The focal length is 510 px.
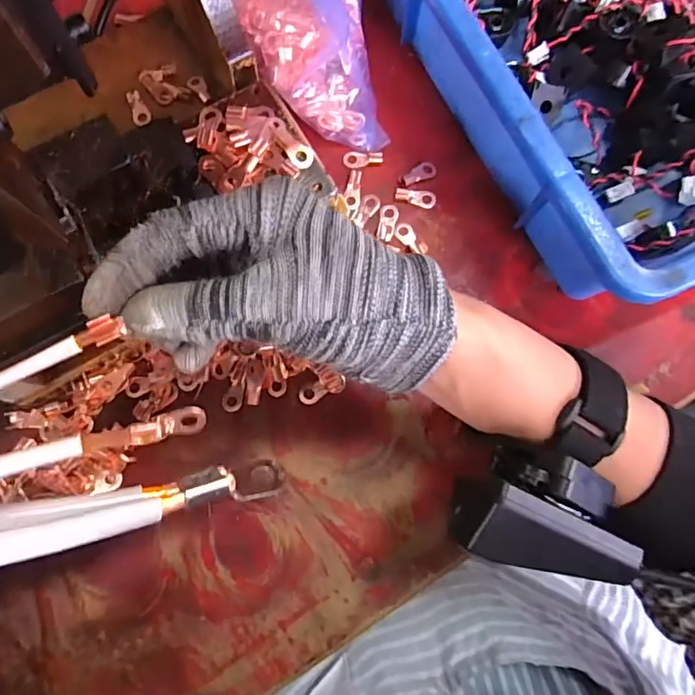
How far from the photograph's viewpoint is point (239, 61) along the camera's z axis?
258 millimetres

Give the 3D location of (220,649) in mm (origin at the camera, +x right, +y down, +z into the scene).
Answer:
(-67, 155, 274)

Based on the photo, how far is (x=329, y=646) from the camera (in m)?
0.277

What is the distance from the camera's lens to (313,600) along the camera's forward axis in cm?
28.0

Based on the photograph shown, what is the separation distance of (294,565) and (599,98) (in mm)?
341

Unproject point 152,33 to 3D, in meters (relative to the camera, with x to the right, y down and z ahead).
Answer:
(-0.136, -0.218, 0.325)

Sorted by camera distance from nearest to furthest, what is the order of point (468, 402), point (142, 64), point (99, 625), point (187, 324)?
point (187, 324) → point (468, 402) → point (99, 625) → point (142, 64)

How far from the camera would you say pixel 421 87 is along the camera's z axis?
1.136 ft

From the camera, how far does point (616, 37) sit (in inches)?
12.46

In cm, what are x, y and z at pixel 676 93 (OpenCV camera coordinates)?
(19.2, -15.1, 31.1)

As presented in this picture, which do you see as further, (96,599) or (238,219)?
(96,599)

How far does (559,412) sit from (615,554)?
5.4 centimetres

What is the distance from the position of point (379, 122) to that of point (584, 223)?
0.159 metres

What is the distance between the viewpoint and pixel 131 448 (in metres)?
0.287

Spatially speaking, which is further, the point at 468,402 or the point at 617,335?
the point at 617,335

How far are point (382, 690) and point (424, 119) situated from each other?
352 mm

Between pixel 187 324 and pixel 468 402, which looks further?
pixel 468 402

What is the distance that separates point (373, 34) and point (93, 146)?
23.3cm

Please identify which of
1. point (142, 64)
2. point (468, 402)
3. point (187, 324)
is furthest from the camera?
point (142, 64)

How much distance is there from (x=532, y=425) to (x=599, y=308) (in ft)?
0.449

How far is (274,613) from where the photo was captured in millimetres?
279

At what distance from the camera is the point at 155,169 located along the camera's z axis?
0.795ft

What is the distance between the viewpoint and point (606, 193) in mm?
325
